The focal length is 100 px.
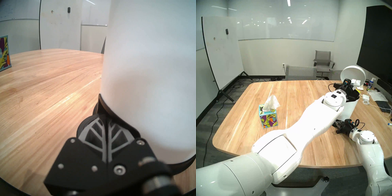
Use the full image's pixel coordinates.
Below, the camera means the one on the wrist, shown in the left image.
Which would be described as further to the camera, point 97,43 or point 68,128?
point 97,43

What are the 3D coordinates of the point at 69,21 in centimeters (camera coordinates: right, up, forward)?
(-69.0, 178.6, 201.5)

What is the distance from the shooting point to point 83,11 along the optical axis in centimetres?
231.1

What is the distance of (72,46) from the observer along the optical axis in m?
2.41

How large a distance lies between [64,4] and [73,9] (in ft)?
0.96

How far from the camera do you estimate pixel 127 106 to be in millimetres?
77

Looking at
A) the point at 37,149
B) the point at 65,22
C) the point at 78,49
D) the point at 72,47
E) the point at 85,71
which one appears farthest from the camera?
the point at 78,49

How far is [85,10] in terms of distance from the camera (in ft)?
7.49

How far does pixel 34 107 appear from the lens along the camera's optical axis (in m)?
0.16

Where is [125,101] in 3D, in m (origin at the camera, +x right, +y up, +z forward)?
(0.022, -0.003, 0.077)

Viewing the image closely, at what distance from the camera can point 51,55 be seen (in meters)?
0.57

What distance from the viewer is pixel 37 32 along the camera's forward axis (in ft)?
5.76

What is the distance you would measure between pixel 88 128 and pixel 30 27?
2438 mm

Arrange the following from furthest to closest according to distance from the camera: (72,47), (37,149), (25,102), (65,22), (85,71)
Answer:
1. (72,47)
2. (65,22)
3. (85,71)
4. (25,102)
5. (37,149)

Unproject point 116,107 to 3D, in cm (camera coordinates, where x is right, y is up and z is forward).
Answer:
(1.6, -0.9, 8.7)

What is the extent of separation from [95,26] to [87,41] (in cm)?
46.1

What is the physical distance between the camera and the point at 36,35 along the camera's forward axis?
176.2 centimetres

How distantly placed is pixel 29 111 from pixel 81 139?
12.6cm

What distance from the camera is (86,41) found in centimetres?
267.4

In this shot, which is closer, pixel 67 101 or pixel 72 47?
pixel 67 101

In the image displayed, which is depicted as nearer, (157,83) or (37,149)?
(157,83)

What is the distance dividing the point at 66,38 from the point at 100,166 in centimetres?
267.8

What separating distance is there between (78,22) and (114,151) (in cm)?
298.7
